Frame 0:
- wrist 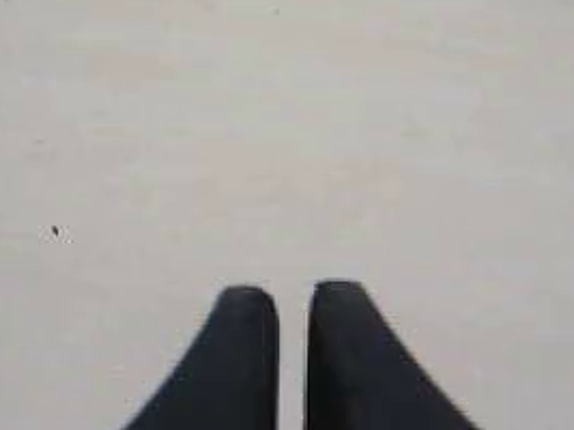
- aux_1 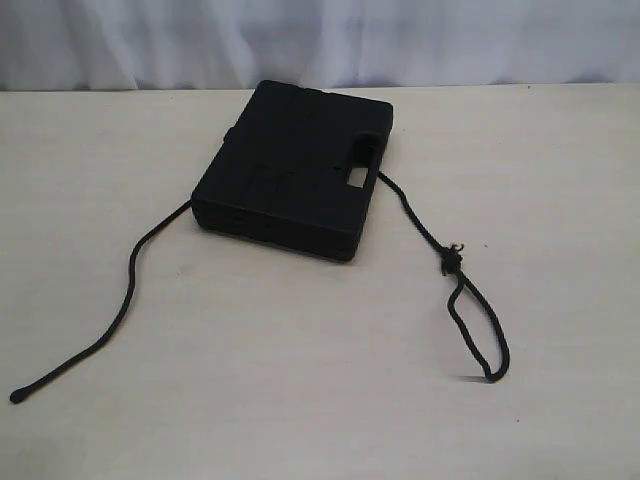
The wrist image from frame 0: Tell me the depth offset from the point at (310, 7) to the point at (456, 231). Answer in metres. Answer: -0.126 metres
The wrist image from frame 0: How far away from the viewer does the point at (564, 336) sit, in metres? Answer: 0.424 metres
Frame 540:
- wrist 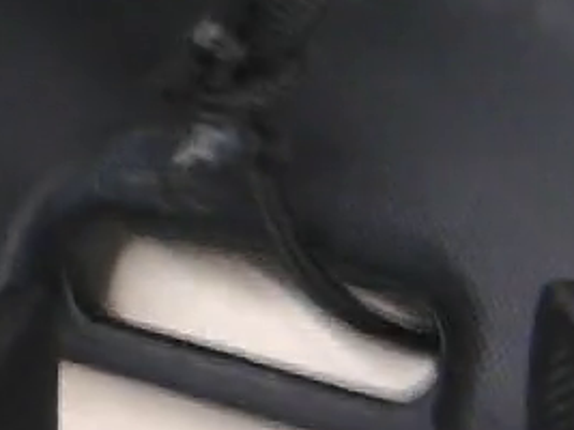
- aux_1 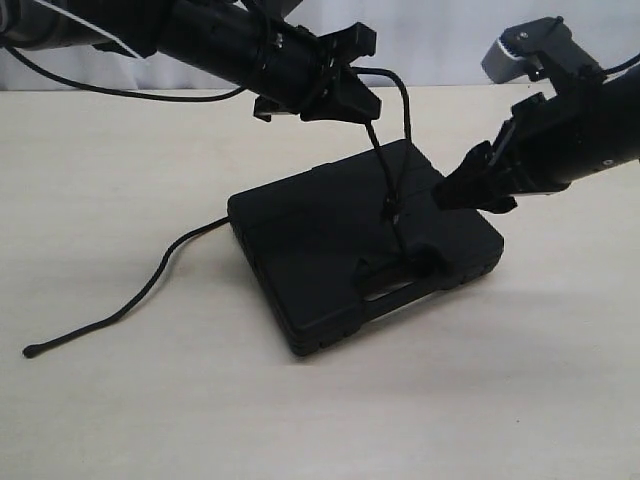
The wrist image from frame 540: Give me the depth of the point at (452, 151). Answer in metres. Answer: 0.243 metres
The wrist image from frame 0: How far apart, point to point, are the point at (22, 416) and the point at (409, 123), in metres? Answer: 0.253 metres
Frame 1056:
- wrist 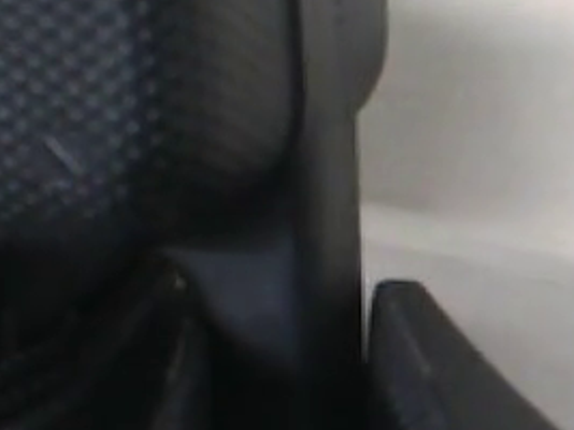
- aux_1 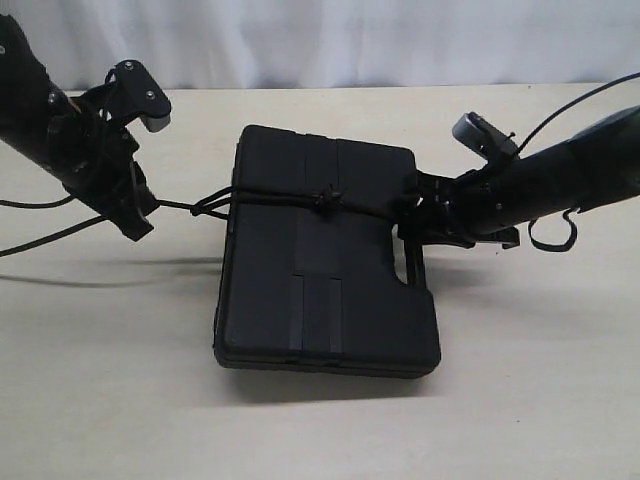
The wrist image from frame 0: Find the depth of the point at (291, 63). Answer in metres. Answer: 0.534 metres
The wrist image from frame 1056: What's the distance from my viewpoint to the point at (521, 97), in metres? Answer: 0.155 metres
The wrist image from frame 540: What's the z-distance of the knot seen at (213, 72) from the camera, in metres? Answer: 0.242 metres
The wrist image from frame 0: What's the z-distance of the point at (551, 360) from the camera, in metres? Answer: 0.412 metres
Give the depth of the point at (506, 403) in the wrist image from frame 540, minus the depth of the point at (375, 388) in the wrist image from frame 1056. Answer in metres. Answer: 0.123 metres
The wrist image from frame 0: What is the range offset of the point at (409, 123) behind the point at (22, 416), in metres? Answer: 0.180 metres
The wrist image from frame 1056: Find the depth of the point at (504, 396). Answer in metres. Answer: 0.093 metres
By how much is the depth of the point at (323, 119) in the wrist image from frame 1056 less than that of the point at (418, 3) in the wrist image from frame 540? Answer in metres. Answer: 0.143 metres
